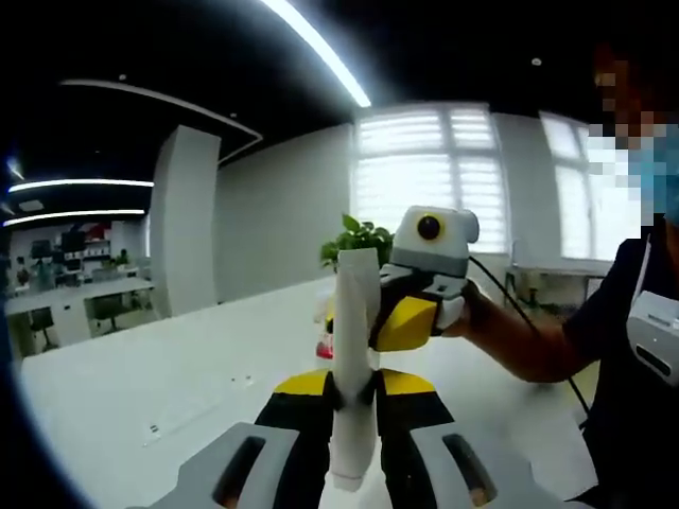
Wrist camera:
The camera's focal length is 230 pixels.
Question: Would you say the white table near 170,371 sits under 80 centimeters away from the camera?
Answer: yes

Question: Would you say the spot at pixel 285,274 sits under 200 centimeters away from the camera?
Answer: no

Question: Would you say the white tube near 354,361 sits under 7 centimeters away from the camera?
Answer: no

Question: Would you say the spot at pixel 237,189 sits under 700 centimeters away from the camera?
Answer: yes

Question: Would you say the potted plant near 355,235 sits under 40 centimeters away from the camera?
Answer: no

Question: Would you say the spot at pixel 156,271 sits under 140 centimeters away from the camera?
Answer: no

